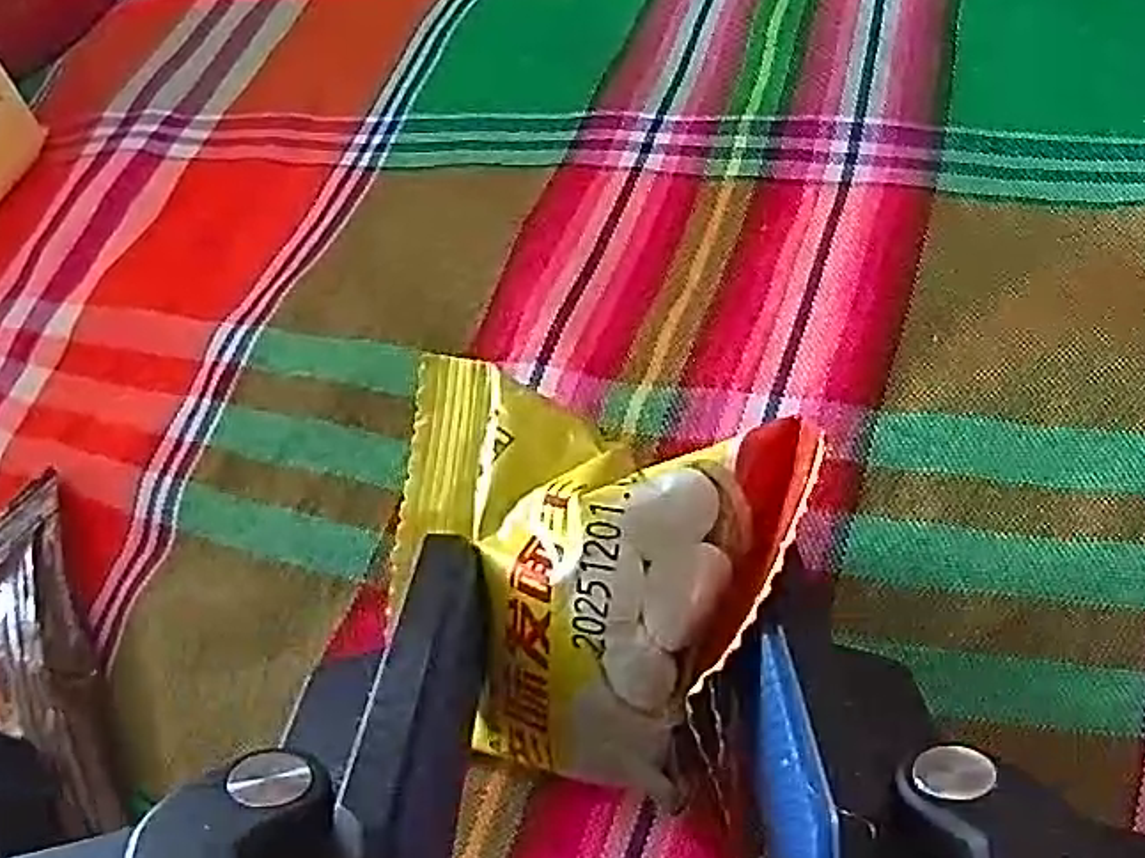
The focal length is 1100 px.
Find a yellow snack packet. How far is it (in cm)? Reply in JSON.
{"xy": [628, 577], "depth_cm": 10.7}
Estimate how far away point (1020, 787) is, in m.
0.075
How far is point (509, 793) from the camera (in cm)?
12.8
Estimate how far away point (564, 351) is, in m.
0.167
